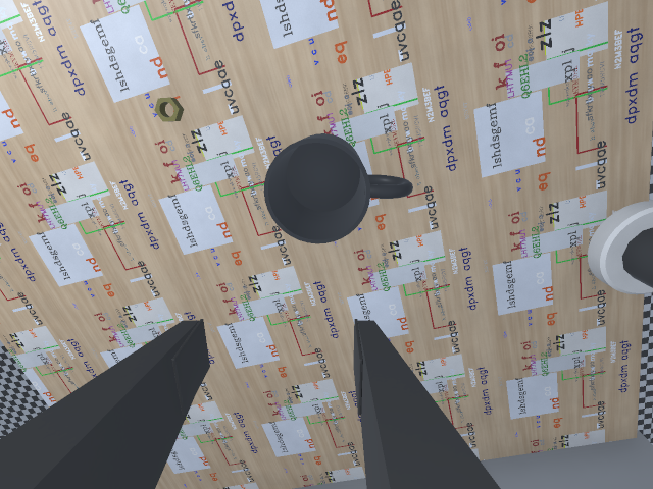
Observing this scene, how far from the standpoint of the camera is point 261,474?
1.514 ft

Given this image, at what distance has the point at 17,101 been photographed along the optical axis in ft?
0.990

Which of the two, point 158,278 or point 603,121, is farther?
point 158,278

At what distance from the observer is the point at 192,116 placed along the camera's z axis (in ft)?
0.984

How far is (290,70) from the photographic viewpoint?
284mm

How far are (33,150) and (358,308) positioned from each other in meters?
0.358

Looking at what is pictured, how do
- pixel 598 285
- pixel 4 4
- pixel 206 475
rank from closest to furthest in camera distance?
pixel 4 4, pixel 598 285, pixel 206 475

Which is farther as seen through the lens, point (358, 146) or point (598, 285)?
point (598, 285)

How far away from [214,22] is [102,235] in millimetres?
236

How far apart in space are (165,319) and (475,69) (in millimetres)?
400

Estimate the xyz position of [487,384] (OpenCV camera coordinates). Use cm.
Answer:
(19.0, 16.6, 39.1)

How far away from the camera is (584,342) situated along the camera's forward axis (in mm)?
365

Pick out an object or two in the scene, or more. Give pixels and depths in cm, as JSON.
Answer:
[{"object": "nut", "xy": [162, 112], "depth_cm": 29.4}, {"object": "mug", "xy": [323, 188], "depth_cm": 31.4}]

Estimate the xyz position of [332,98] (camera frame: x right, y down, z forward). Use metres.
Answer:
(0.005, -0.128, 0.290)

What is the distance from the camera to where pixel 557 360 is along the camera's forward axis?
14.75 inches

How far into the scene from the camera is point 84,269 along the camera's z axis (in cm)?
36.0

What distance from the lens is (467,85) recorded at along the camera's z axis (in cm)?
28.2

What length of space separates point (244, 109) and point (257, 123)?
16 mm
